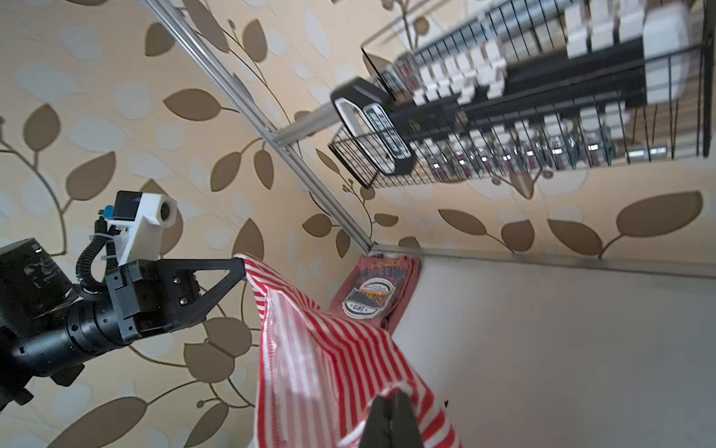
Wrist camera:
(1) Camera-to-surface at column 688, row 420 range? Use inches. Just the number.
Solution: 12
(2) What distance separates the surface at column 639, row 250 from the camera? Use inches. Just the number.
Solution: 18
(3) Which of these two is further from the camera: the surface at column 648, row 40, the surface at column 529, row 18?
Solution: surface at column 529, row 18
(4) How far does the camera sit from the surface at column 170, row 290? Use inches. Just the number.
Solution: 14
